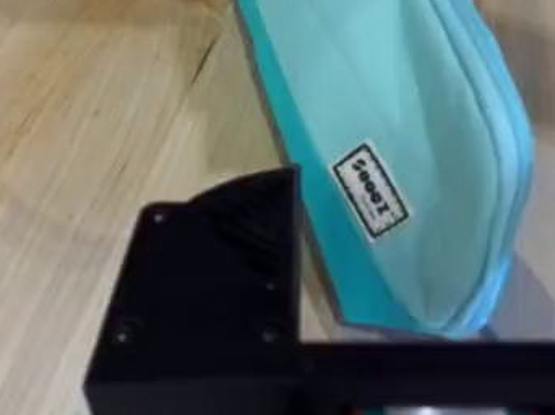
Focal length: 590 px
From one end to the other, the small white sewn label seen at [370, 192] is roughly 1.3 inches.
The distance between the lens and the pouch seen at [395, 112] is 8.5 inches.
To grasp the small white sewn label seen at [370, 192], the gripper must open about 0.7 inches.
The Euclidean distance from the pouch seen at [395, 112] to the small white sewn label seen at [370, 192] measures 1.2 inches.
